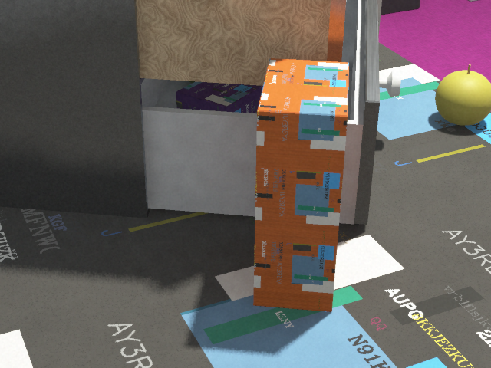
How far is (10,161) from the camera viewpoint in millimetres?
767

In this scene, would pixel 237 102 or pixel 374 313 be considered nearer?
pixel 374 313

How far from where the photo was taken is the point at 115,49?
2.285 feet

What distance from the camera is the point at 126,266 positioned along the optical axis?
0.715 metres

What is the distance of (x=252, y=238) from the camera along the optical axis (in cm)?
75.3

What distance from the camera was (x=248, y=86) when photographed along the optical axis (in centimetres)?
94.8

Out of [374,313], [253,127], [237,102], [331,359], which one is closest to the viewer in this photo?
[331,359]

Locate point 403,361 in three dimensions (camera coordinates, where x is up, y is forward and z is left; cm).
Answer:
(-13.1, 61.8, -11.7)

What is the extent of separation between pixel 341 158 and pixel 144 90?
1.223ft

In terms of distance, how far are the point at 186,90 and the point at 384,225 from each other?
29.1cm

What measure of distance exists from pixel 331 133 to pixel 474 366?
0.203 m

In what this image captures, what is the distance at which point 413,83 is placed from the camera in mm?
1051

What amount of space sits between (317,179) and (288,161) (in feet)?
0.082

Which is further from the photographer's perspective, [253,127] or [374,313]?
[253,127]

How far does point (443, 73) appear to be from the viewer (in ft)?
8.604

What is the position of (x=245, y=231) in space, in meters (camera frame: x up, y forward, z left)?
(-0.044, 0.762, 0.000)

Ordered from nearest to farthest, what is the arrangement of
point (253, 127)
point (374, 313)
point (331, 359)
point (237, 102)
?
1. point (331, 359)
2. point (374, 313)
3. point (253, 127)
4. point (237, 102)

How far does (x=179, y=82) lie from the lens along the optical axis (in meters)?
1.026

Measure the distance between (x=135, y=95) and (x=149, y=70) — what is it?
0.080ft

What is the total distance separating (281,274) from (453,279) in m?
0.156

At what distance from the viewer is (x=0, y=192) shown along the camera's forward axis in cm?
78.6

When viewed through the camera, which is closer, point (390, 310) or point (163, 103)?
point (390, 310)

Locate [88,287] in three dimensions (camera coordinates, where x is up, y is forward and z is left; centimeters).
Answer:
(-8.5, 69.0, 12.9)
